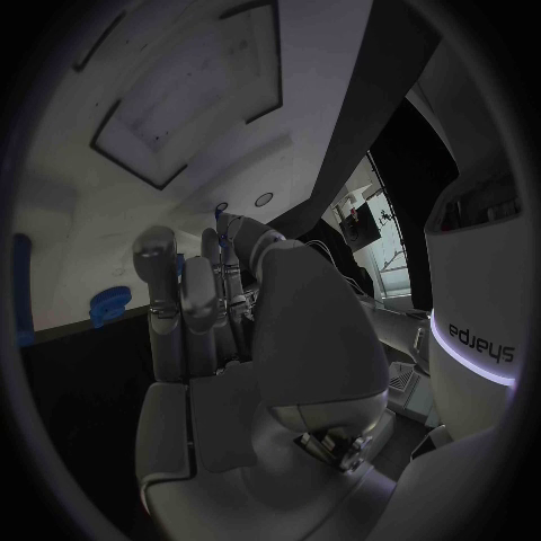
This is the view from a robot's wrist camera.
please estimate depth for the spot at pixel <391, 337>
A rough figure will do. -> 0.35 m.
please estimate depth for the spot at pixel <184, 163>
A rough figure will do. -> 0.06 m.
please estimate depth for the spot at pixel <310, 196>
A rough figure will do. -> 0.26 m.
